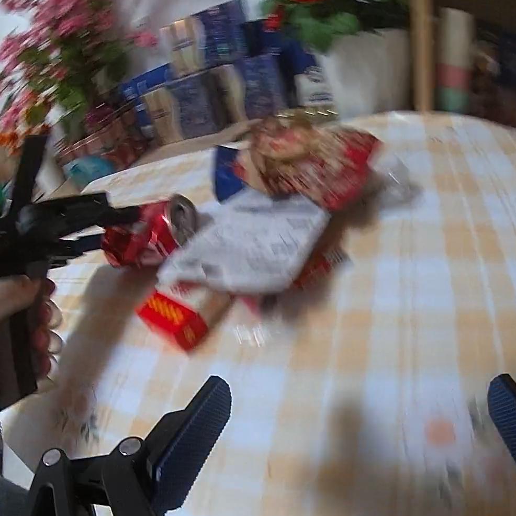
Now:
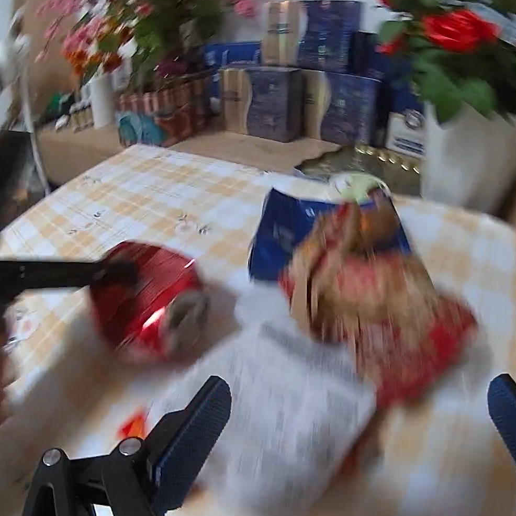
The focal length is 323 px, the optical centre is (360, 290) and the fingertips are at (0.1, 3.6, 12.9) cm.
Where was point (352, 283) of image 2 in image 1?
[281, 143]
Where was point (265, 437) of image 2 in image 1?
[247, 252]
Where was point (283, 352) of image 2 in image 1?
[250, 214]
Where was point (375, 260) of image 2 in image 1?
[292, 127]
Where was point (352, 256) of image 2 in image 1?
[277, 132]
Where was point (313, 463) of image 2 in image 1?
[287, 253]
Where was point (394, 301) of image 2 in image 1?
[312, 142]
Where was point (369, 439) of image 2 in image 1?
[332, 248]
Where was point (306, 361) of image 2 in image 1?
[268, 212]
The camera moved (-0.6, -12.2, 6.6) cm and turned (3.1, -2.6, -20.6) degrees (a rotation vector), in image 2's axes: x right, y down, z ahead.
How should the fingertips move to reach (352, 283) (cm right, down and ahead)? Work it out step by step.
Match in image 1: (281, 143)
Lens distortion: too large to triangulate
Depth: about 19.6 cm
Right of the camera = (x - centre x) * depth / focal length = (352 - 360) * 19.6 / 323 = -0.5 cm
Down from the camera = (y - centre y) * depth / focal length = (283 - 290) * 19.6 / 323 = -0.4 cm
From the fingertips = (right, down, depth) - fingertips = (-0.5, -0.4, 19.6) - (0.1, 3.6, 12.9) = (-0.6, -4.0, 6.7) cm
Between the fingers? no
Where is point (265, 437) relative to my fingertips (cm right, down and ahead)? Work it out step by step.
Match in image 1: (247, 252)
Lens distortion: too large to triangulate
Depth: about 16.0 cm
Right of the camera: about -5.3 cm
Down from the camera: about 8.2 cm
From the fingertips = (right, down, depth) - fingertips = (-5.3, 8.2, 16.0) - (0.1, 3.6, 12.9) = (-5.4, 4.6, 3.1) cm
Between the fingers? no
